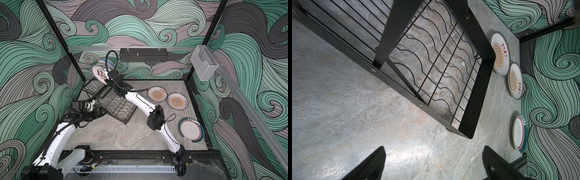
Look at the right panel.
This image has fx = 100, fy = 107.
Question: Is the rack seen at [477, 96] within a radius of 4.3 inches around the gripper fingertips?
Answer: No

